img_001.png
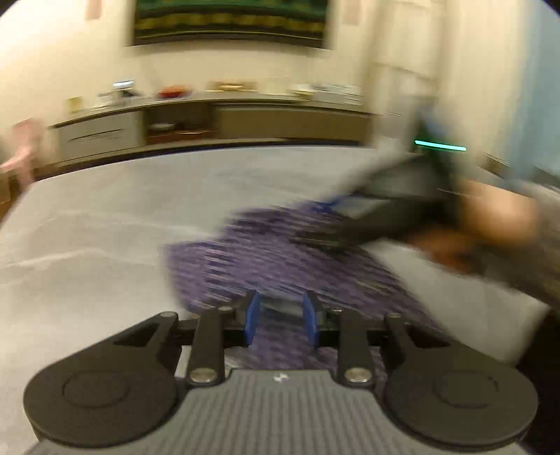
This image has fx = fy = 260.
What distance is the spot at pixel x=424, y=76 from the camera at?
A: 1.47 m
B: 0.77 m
A
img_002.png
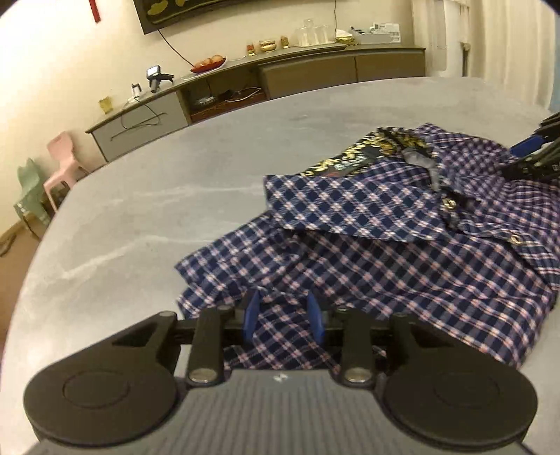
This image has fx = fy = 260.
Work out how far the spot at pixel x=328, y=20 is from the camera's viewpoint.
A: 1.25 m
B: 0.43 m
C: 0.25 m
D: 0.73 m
A
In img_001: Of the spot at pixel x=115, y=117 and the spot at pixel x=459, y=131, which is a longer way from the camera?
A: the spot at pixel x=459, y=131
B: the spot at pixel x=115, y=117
A
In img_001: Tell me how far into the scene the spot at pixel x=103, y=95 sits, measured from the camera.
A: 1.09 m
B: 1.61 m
A
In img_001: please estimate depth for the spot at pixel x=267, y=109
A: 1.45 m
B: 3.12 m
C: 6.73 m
A
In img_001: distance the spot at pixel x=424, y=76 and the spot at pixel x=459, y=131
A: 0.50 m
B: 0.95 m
A
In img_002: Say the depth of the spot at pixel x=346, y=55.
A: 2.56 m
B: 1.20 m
B
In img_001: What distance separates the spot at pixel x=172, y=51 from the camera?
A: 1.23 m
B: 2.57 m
A
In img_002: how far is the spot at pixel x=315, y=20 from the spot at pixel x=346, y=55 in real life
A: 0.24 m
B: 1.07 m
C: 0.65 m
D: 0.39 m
D
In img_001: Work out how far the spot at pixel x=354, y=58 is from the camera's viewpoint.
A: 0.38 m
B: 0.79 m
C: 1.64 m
C
